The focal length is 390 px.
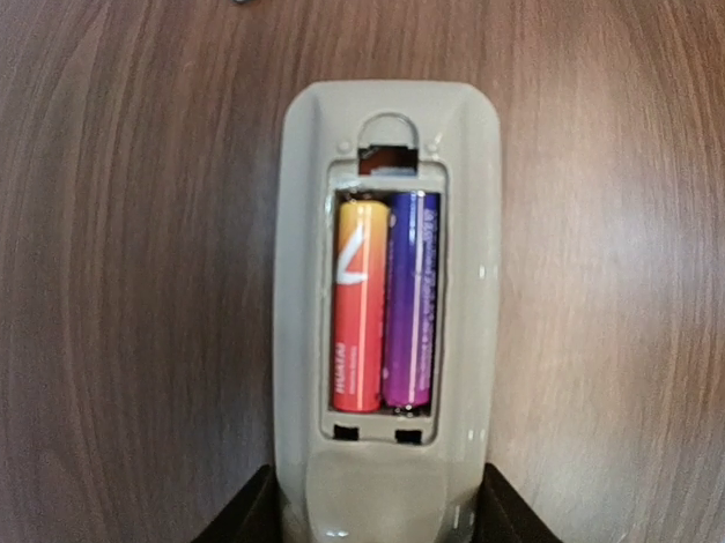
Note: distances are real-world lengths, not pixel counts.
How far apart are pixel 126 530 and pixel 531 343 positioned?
15.3cm

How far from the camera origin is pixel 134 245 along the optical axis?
0.104 m

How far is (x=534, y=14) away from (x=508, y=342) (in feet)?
0.321

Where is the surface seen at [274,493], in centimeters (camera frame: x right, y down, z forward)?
(-2.1, 5.3, 8.1)

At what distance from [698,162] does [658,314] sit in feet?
0.167

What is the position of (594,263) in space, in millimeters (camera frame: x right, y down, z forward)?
(61, -2, 90)

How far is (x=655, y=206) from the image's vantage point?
88 mm

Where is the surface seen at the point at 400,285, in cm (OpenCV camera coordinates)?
(0.7, 0.3, 7.6)

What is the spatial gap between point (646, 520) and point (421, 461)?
91mm

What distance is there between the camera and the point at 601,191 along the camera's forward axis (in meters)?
0.090

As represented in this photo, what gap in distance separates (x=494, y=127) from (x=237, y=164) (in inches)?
2.65

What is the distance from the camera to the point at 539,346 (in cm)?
9.1

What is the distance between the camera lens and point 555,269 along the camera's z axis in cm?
9.1

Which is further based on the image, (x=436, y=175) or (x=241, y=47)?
(x=241, y=47)

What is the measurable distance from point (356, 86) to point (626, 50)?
0.293 feet

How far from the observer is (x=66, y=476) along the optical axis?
0.353ft

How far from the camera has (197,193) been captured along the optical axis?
0.102 metres

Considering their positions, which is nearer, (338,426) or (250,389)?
(338,426)

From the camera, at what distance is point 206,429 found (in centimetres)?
10.1

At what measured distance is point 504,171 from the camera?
0.307 feet
